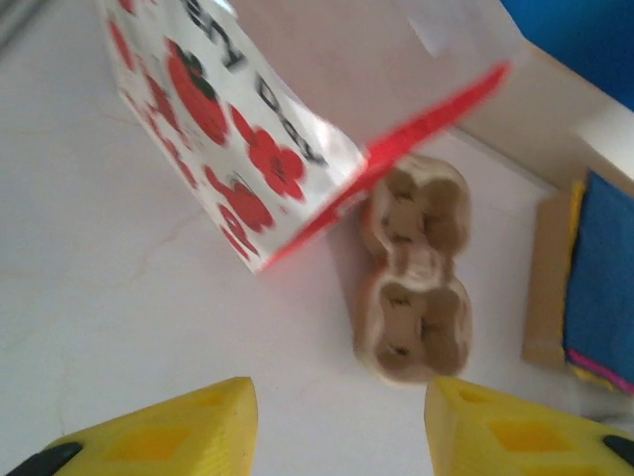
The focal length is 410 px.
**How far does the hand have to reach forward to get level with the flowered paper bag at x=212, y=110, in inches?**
Close to 5.8 inches.

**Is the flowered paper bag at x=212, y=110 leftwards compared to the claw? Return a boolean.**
true

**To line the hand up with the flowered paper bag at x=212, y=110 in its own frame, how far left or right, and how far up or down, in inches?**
Shift 2.5 inches left and 1.7 inches up.

